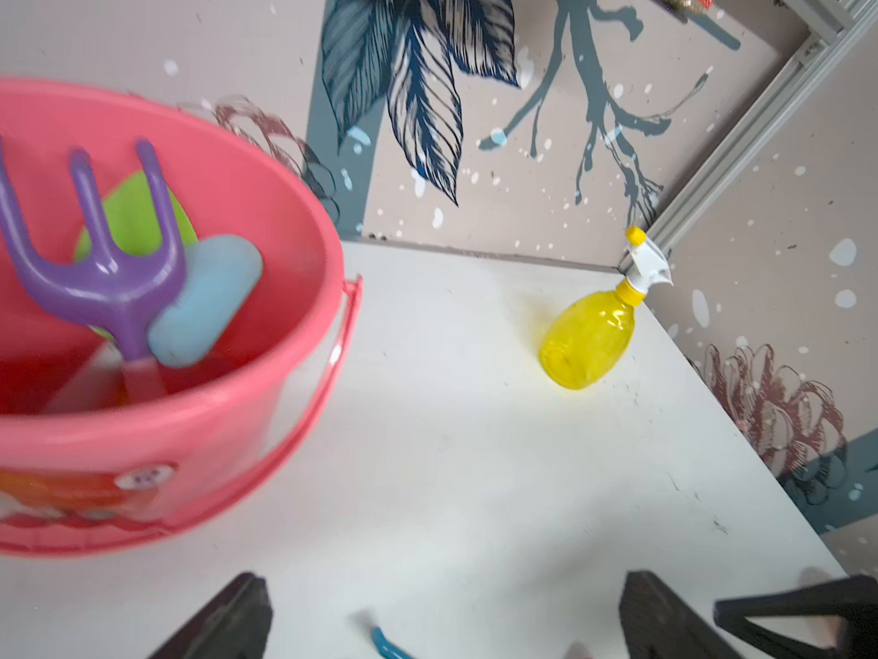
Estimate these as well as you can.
depth from camera, the yellow plastic spray bottle vs the pink bucket at pixel column 115, row 477: farther
Horizontally, the pink bucket at pixel column 115, row 477 falls on this side of the gripper in the photo: left
Vertical direction of the pink bucket at pixel column 115, row 477 from the yellow plastic spray bottle in the frame: down
Direction to move the gripper sideways, away from the yellow plastic spray bottle: left.
